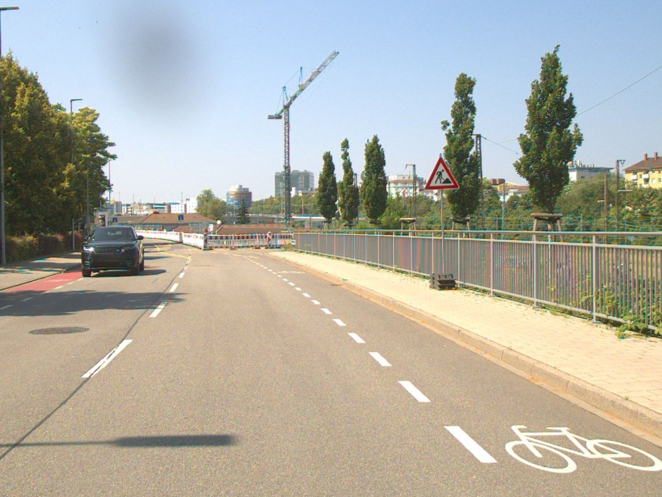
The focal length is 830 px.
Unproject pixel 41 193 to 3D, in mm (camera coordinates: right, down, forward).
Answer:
(-15938, -2902, 45104)

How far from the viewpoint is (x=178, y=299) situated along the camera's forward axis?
18.0 metres

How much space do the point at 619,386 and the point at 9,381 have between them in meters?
6.01

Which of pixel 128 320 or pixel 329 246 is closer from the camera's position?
pixel 128 320

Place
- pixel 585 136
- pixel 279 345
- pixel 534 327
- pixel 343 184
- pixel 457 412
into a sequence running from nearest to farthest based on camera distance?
pixel 457 412 → pixel 279 345 → pixel 534 327 → pixel 585 136 → pixel 343 184

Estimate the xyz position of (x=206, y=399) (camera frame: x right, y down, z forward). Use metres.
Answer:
(-1.11, 1.29, 7.41)

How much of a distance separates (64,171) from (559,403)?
5187 centimetres

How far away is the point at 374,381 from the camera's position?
8.45 metres

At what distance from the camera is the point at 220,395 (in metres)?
7.64

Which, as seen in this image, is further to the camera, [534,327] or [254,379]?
[534,327]

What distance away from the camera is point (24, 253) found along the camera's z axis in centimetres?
3957

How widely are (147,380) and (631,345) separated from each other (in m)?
5.68

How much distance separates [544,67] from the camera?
1870cm

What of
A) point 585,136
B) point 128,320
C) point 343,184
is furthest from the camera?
point 343,184

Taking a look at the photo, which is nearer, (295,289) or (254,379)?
(254,379)

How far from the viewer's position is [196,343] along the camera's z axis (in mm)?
10983

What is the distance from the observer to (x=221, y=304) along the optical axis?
672 inches

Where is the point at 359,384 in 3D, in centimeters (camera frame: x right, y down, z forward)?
(29, 130, 836)

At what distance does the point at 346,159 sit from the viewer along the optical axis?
4662cm

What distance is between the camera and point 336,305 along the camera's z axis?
669 inches

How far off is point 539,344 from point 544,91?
31.7ft

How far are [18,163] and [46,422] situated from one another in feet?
132

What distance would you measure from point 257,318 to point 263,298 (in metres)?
4.11
